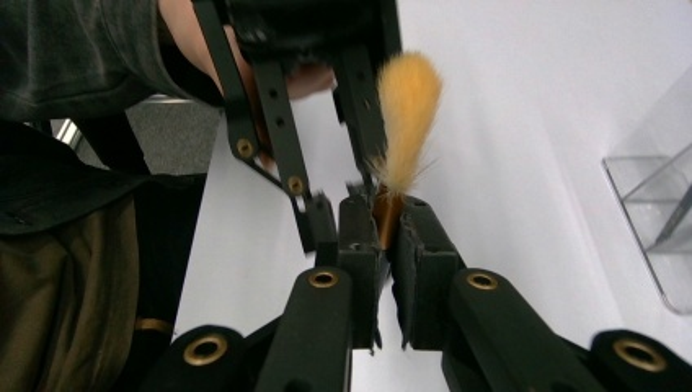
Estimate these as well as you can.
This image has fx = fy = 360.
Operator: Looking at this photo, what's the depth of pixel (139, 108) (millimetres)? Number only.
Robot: 1144
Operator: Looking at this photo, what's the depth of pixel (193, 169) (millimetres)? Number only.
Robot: 1014
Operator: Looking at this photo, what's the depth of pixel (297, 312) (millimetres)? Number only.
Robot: 62
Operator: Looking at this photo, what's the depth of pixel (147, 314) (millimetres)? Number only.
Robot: 349
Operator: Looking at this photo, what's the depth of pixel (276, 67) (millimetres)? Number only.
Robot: 133
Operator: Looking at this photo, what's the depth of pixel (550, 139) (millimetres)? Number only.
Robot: 305
